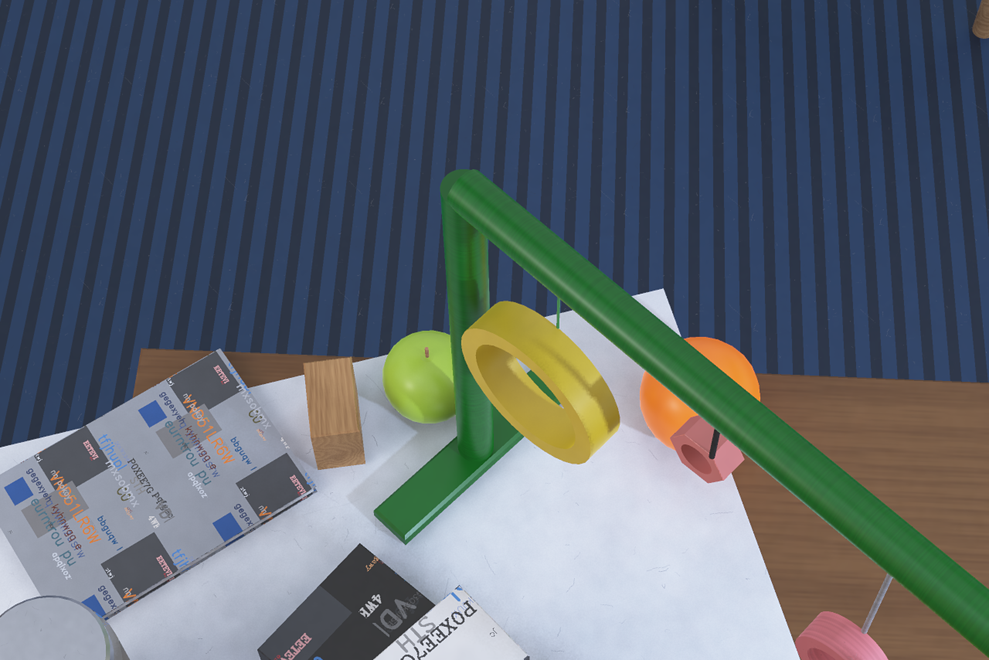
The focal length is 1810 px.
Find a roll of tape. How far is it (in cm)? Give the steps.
Location: (555, 372)
Opposite edges: (479, 318), (602, 444)
Apparent size = √((602 - 479)² + (444 - 318)²) = 176 px
Physical size ≈ 9.6 cm
Distance = focal length · physical size / apparent size = 1810 · 9.6 / 176 = 98.7 cm
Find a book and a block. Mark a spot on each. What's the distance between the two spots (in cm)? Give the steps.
Book: pixel (150, 489), depth ≈ 120.0 cm
Block: pixel (334, 413), depth ≈ 117.9 cm
Difference in the image plane ≈ 13.4 cm
Depth difference = 120.0 - 117.9 = 2.1 cm
Distance = √(difference in the image plane² + depth difference²) = √(13.4² + 2.1²) = 13.6 cm
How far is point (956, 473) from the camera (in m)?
1.209
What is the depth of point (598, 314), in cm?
89.7
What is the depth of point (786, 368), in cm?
212.4
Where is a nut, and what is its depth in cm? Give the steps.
Location: (698, 450)
Opposite edges: (678, 429), (730, 472)
Apparent size = √((730 - 678)² + (472 - 429)²) = 67 px
Physical size ≈ 3.5 cm
Distance = focal length · physical size / apparent size = 1810 · 3.5 / 67 = 94.6 cm
